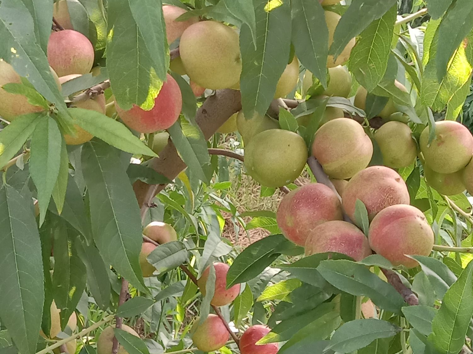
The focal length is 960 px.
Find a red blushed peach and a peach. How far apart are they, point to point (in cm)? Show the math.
Red blushed peach: pixel (400, 235), depth ≈ 84.3 cm
Peach: pixel (374, 190), depth ≈ 89.9 cm
Difference in the image plane ≈ 4.0 cm
Depth difference = 89.9 − 84.3 = 5.6 cm
Total distance = √(difference in the image plane² + depth difference²) = √(4.0² + 5.6²) = 6.9 cm
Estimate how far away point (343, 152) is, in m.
0.958
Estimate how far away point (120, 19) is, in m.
0.735
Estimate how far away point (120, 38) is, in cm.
74.1
